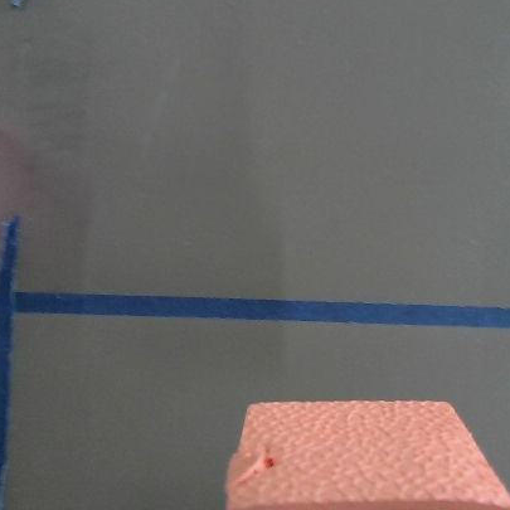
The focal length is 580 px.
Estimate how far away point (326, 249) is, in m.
0.273
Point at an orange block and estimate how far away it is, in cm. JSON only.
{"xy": [367, 457], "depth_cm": 11.0}
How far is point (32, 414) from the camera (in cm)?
26.7
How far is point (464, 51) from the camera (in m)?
0.281
